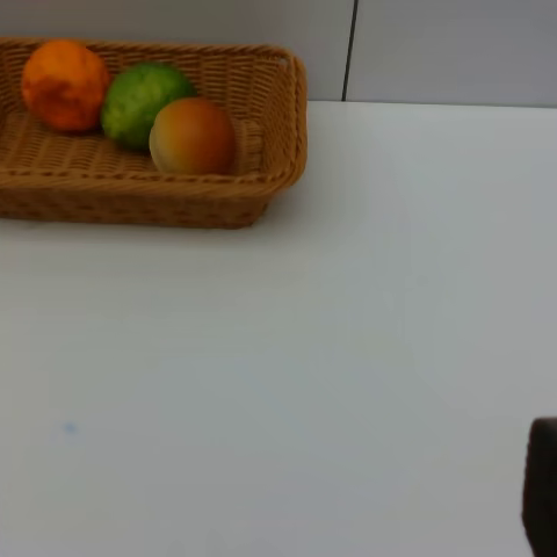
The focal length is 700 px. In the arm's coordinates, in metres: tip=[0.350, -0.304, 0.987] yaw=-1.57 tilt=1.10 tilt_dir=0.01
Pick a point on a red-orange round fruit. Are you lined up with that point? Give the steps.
Red-orange round fruit: pixel (194, 136)
Where the gripper would land if lowered vertically: below the picture
Gap right in the picture: about -0.038 m
Gap up in the picture: about 0.374 m
Picture right, in the arm's axes = (cos(yaw), sin(yaw)) = (cos(-1.57), sin(-1.57)) = (0.001, -1.000)
Picture up, in the arm's axes = (-sin(yaw), cos(yaw)) = (1.000, 0.001)
Move = gap right * picture right + gap up * picture up = -0.038 * (0.001, -1.000) + 0.374 * (1.000, 0.001) = (0.374, 0.038) m
New position = tip + move = (0.350, -0.304) + (0.374, 0.038) = (0.724, -0.266) m
Length of the move = sqrt(0.374^2 + 0.038^2) = 0.376 m
Lined up (within 0.02 m)? 0.376 >= 0.02, so no
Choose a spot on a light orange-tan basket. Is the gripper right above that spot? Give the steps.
Light orange-tan basket: pixel (96, 197)
Where the gripper would land if lowered vertically: below the picture
Gap right in the picture: about -0.111 m
Gap up in the picture: about 0.332 m
Picture right, in the arm's axes = (cos(yaw), sin(yaw)) = (cos(-1.57), sin(-1.57)) = (0.001, -1.000)
Picture up, in the arm's axes = (-sin(yaw), cos(yaw)) = (1.000, 0.001)
Move = gap right * picture right + gap up * picture up = -0.111 * (0.001, -1.000) + 0.332 * (1.000, 0.001) = (0.332, 0.111) m
New position = tip + move = (0.350, -0.304) + (0.332, 0.111) = (0.682, -0.193) m
Length of the move = sqrt(0.332^2 + 0.111^2) = 0.350 m
Lined up (within 0.02 m)? 0.350 >= 0.02, so no
